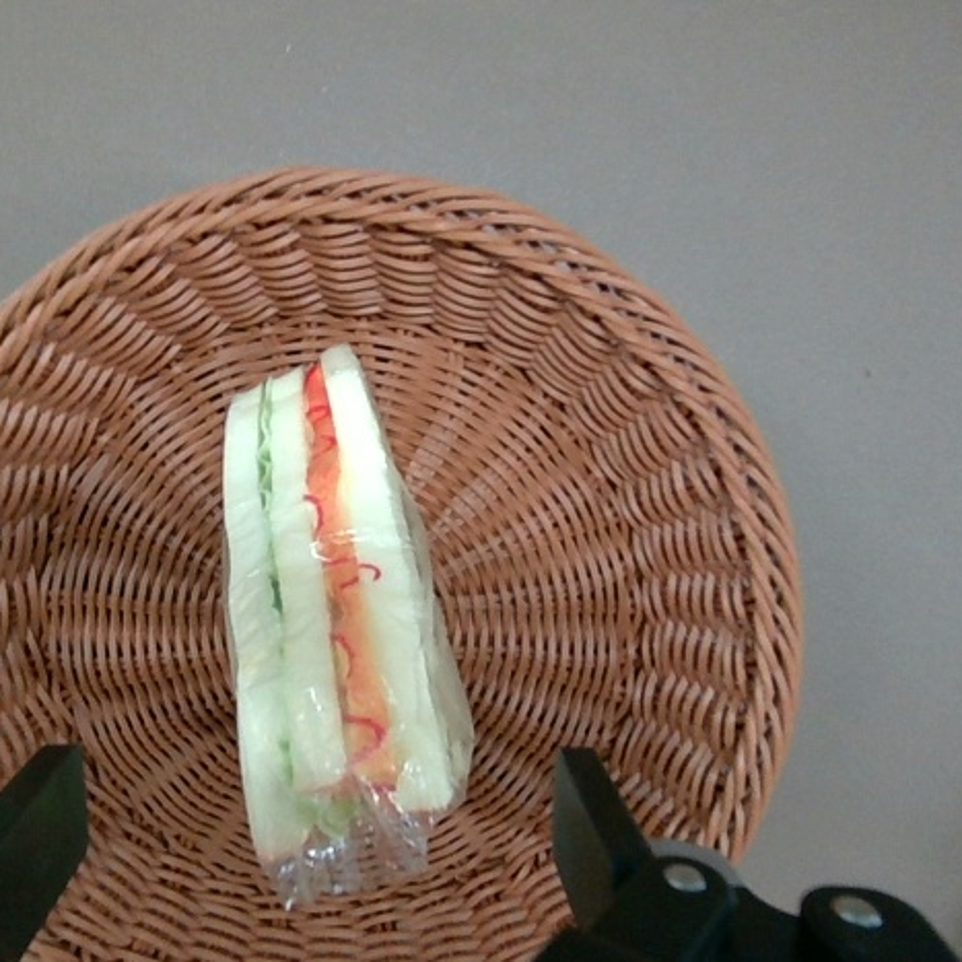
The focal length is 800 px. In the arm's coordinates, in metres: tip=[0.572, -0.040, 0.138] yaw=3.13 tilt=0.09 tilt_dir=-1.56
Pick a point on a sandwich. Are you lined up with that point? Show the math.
Sandwich: at (334, 619)
Where the gripper would land: (330, 730)
Offset right in the picture ≈ 0.000 m
Offset up in the picture ≈ 0.021 m
Picture right, in the arm's axes = (cos(yaw), sin(yaw)) = (cos(3.13), sin(3.13)) = (-1.000, 0.012)
Picture up, in the arm's axes = (-sin(yaw), cos(yaw)) = (-0.012, -1.000)
Move = offset right × picture right + offset up × picture up = 0.000 × (-1.000, 0.012) + 0.021 × (-0.012, -1.000) = (0.000, -0.021) m
New position = tip + move = (0.572, -0.040) + (0.000, -0.021) = (0.572, -0.061) m
Distance to move = √(0.000² + (-0.021)²) = 0.021 m
Lined up (within 0.02 m)? 0.021 ≥ 0.02, so no
